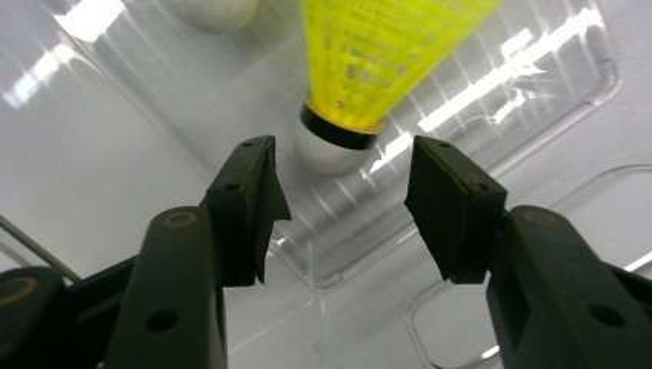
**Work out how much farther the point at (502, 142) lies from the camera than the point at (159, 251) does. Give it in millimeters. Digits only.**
73

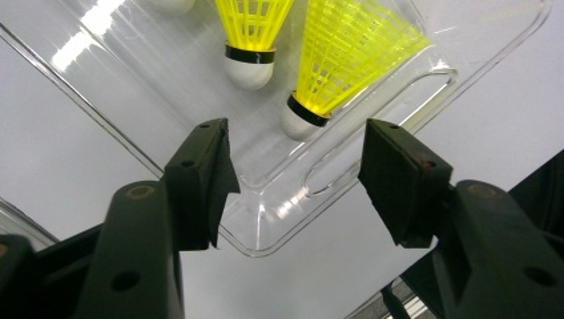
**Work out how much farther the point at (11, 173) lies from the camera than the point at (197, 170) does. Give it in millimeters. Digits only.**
99

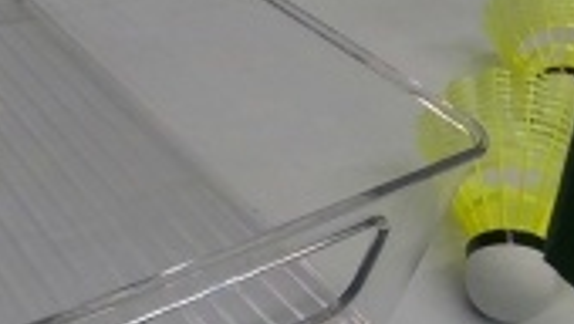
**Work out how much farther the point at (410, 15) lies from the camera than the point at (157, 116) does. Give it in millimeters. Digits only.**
154

